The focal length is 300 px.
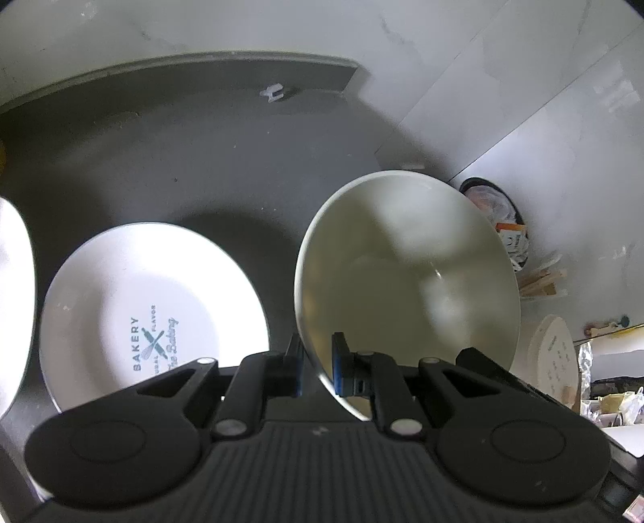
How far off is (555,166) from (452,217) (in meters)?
0.648

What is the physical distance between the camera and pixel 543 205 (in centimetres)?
60.0

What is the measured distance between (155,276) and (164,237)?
32 mm

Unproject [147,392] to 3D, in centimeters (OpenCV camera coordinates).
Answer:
(-5.0, 3.7, 7.2)

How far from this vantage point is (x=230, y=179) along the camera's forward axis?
268 mm

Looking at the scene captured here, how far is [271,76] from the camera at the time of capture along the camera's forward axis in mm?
299

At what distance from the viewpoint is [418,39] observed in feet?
0.984

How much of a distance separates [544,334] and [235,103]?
0.557 metres

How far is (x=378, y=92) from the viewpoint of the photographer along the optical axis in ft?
1.315

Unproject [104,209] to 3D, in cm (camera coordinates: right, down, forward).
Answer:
(-19.3, -5.3, 21.6)

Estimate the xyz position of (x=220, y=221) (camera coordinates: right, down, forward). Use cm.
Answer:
(-8.6, -4.1, 25.3)

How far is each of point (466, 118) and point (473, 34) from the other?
0.252 metres

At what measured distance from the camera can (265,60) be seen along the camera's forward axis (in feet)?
0.895

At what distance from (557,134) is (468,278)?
2.170ft

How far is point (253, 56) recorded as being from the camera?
265 mm

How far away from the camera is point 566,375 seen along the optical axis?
38.1 centimetres

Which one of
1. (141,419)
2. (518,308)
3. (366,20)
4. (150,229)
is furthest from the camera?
(366,20)

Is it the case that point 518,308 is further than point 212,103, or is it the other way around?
point 212,103

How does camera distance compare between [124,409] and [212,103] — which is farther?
[212,103]

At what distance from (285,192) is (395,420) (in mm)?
252

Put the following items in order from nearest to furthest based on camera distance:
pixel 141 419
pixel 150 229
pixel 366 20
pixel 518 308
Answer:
pixel 141 419
pixel 518 308
pixel 150 229
pixel 366 20

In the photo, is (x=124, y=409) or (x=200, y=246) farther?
(x=200, y=246)

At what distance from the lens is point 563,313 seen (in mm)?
589
